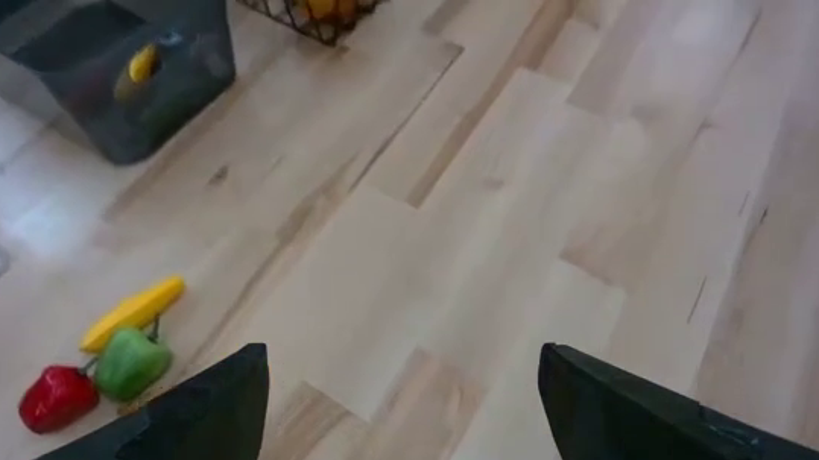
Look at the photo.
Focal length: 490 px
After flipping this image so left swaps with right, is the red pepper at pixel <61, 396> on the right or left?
Right.
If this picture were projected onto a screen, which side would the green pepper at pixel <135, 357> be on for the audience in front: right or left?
Left.
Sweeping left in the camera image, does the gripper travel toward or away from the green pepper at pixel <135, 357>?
Toward.
